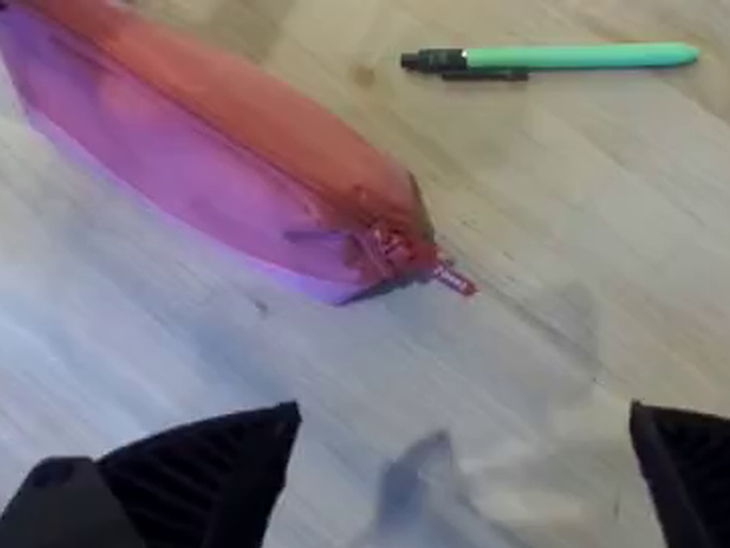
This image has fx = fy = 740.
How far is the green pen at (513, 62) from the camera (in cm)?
36.5
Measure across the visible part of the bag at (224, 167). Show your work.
True size ≈ 7.8 cm
Edge pixels: (191, 226), (275, 80)
Apparent size = √((275 - 191)² + (226 - 80)²) = 168 px
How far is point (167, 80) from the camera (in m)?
0.304
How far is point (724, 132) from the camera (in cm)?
36.4
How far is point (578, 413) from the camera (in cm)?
36.1
